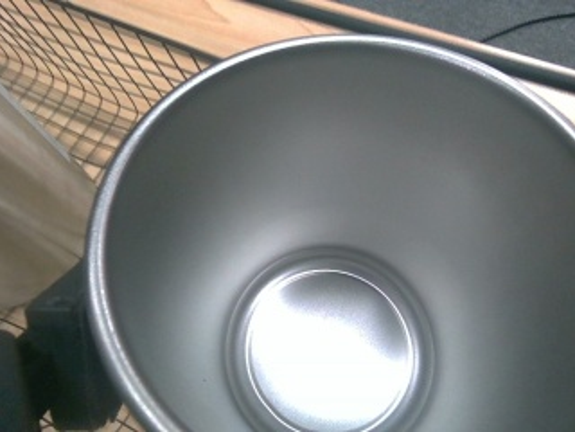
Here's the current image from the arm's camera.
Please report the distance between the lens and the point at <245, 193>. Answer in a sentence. Seen from the camera, the point at <245, 193> lies at a depth of 10.0 cm.
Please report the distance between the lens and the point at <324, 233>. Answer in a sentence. Seen from the camera, the point at <324, 233> lies at a depth of 12.1 cm.
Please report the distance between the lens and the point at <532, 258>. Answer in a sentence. Seen from the camera, the point at <532, 258> lies at a depth of 8.2 cm.
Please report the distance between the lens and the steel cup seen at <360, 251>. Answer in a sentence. Seen from the camera, the steel cup seen at <360, 251> lies at a depth of 12.3 cm.
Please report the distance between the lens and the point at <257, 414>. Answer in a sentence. Seen from the camera, the point at <257, 414> lies at a depth of 10.4 cm.
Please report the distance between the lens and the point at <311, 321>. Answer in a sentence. Seen from the camera, the point at <311, 321> lies at a depth of 12.2 cm.
